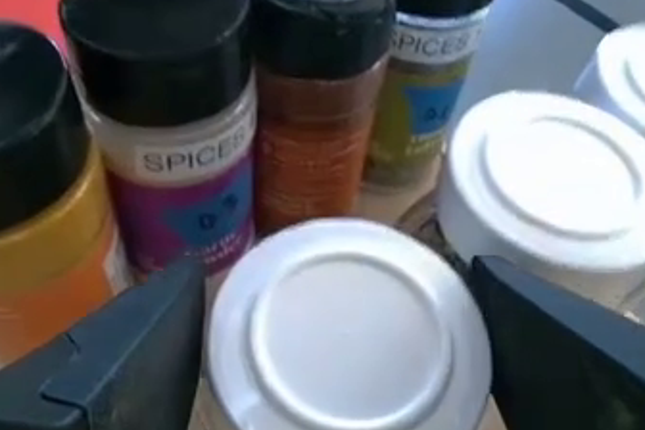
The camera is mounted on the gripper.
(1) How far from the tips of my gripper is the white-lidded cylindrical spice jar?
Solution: 2.0 cm
